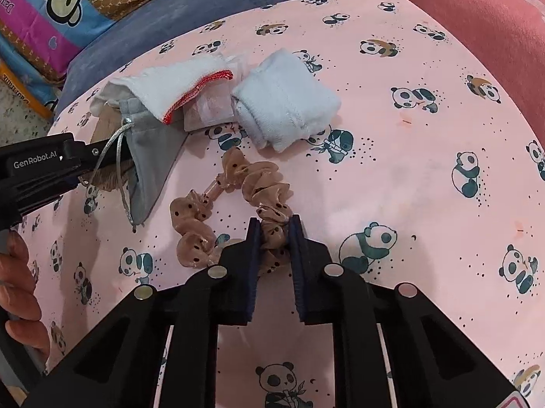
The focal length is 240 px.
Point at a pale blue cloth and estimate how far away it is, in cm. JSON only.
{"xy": [283, 106], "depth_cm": 12.4}
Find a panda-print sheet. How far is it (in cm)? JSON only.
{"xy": [429, 184], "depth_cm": 11.5}
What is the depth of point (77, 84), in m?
0.364
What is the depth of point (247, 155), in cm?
15.3
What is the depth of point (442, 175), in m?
0.115
